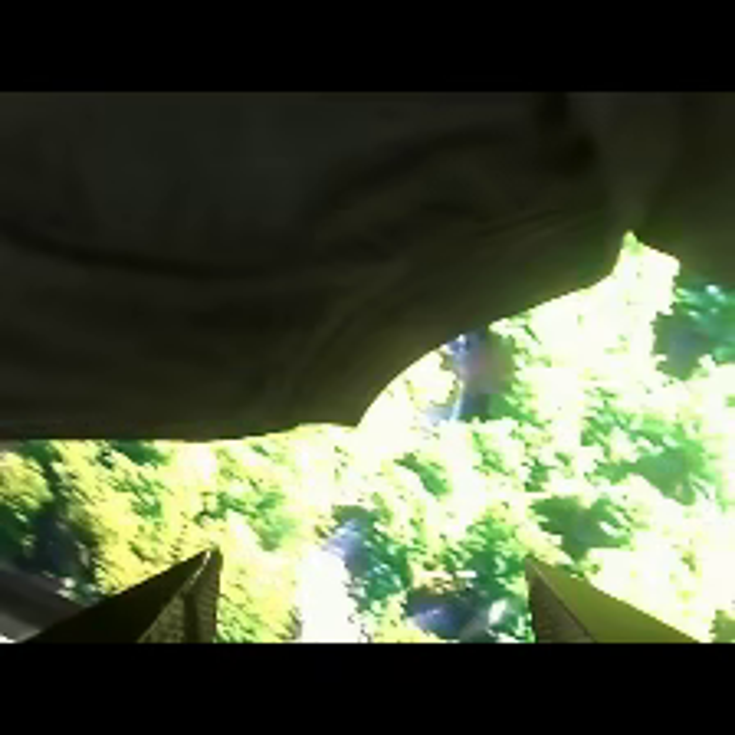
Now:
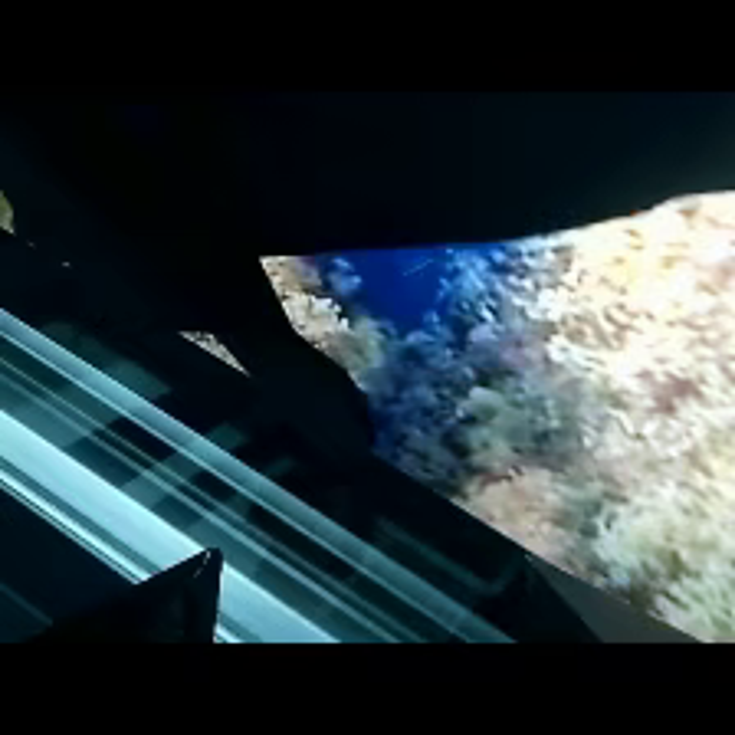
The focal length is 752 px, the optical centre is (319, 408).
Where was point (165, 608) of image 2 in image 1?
on the gripper
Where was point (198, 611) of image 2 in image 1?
on the gripper
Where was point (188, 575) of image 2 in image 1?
on the gripper
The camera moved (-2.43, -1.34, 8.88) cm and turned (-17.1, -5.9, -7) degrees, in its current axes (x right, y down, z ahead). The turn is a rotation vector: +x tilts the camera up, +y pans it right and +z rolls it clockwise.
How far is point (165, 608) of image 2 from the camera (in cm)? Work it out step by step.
In image 1: it moves with the camera, so can't triangulate
Depth by eye ≈ 13.2 cm
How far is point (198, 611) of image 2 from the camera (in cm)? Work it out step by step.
In image 1: it moves with the camera, so can't triangulate
Depth by eye ≈ 14.9 cm
